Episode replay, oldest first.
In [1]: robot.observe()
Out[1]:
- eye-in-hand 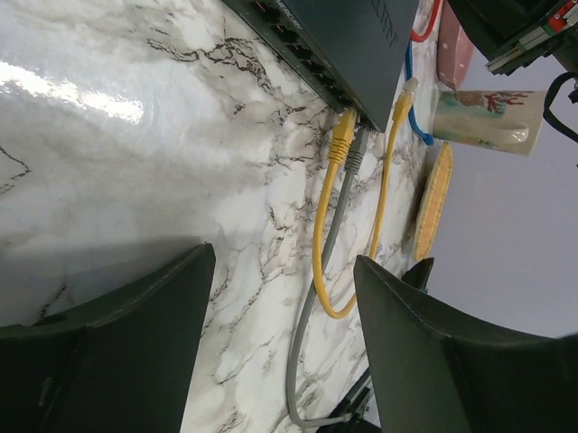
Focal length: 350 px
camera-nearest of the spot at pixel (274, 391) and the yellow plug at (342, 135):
yellow plug at (342, 135)
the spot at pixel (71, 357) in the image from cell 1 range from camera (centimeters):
6
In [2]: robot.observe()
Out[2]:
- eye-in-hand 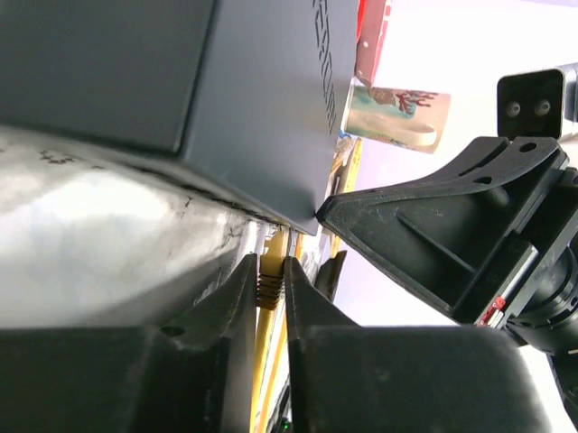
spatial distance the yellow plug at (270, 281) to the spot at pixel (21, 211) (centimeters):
10
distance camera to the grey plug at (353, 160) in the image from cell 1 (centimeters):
24
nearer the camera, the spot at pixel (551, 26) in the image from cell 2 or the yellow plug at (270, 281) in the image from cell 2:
yellow plug at (270, 281) in the image from cell 2
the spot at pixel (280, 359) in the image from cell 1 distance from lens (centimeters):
25
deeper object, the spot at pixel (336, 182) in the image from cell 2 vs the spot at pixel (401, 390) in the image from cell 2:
spot at pixel (336, 182) in the image from cell 2
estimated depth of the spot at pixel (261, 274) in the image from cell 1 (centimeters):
20
